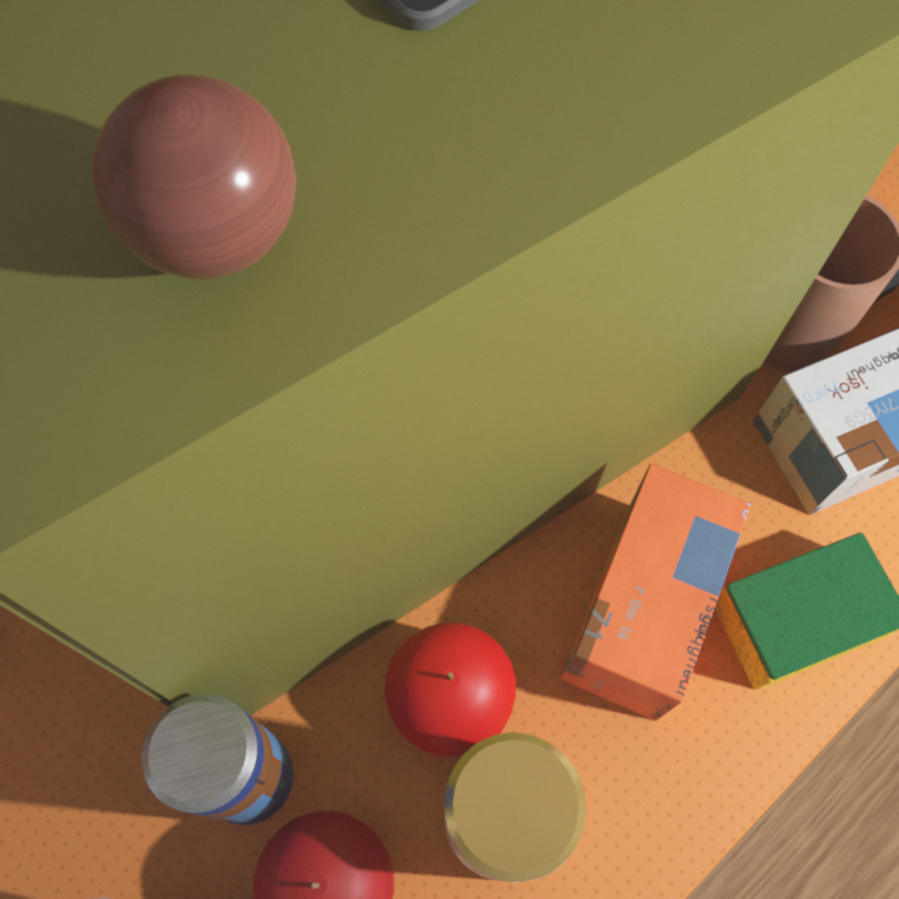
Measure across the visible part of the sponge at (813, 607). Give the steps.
True size ≈ 9.8 cm
Edge pixels: (731, 641), (888, 577)
Size in pixels = sqrt((888 - 731)^2 + (641 - 577)^2) = 170 px
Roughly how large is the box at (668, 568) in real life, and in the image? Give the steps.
True size ≈ 13.6 cm
Edge pixels: (616, 703), (702, 484)
Size in pixels = sqrt((702 - 616)^2 + (703 - 484)^2) = 235 px
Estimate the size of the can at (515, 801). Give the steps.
True size ≈ 6.5 cm
Edge pixels: (515, 733), (515, 881)
Size in pixels = 881 - 733 = 148 px
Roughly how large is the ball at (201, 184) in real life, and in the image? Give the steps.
True size ≈ 5.4 cm
Edge pixels: (120, 102), (267, 250)
Size in pixels = sqrt((267 - 120)^2 + (250 - 102)^2) = 209 px
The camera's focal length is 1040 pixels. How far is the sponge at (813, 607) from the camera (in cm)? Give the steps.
Depth = focal length * true size / size in pixels = 1040 * 9.8 / 170 = 60.0 cm
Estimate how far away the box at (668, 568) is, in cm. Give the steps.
Depth = focal length * true size / size in pixels = 1040 * 13.6 / 235 = 60.2 cm
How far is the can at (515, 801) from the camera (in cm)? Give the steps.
Depth = focal length * true size / size in pixels = 1040 * 6.5 / 148 = 45.7 cm
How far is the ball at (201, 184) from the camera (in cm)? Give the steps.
Depth = focal length * true size / size in pixels = 1040 * 5.4 / 209 = 26.9 cm
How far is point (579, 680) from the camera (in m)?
0.604
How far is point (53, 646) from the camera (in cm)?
62.9
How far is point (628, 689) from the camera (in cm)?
57.0
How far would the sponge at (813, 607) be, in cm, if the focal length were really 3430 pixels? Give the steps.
Depth = focal length * true size / size in pixels = 3430 * 9.8 / 170 = 197.7 cm
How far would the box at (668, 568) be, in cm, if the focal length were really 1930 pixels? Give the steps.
Depth = focal length * true size / size in pixels = 1930 * 13.6 / 235 = 111.7 cm
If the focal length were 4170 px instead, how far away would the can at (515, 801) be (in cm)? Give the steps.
Depth = focal length * true size / size in pixels = 4170 * 6.5 / 148 = 183.1 cm
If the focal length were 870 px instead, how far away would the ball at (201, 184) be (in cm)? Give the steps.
Depth = focal length * true size / size in pixels = 870 * 5.4 / 209 = 22.5 cm
